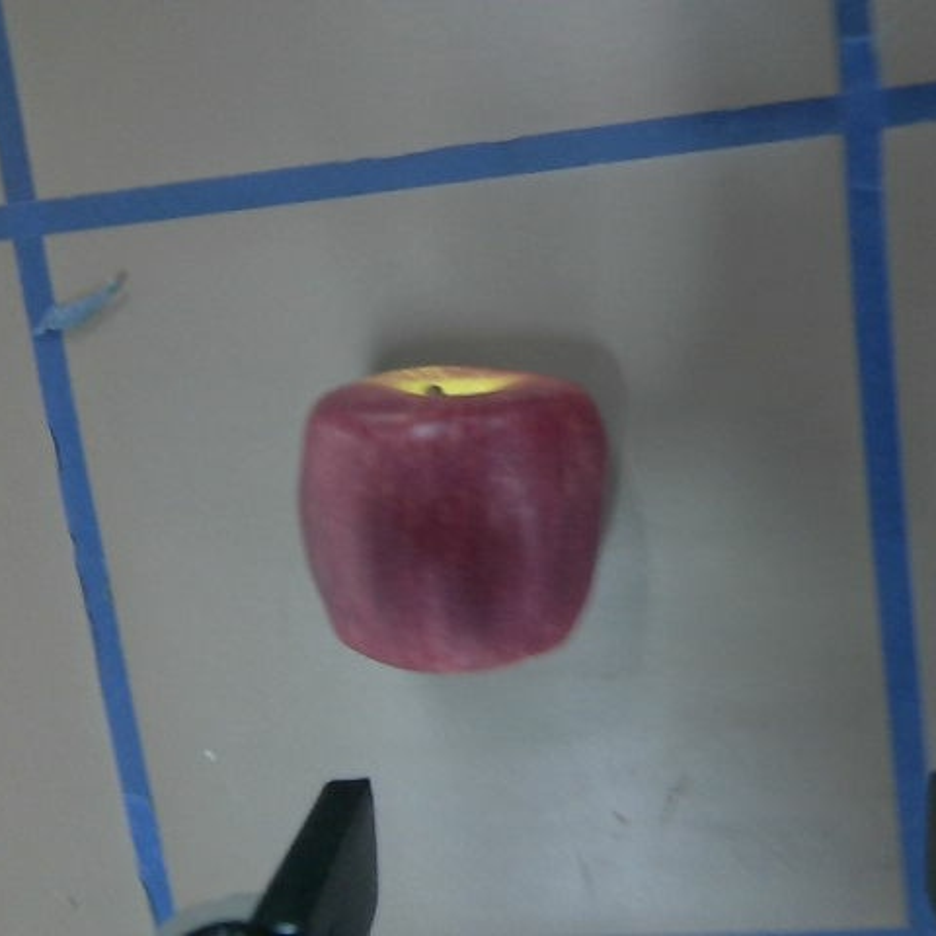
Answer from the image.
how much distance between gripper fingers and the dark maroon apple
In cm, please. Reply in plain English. Distance from the fingertips to the dark maroon apple: 9.9 cm.
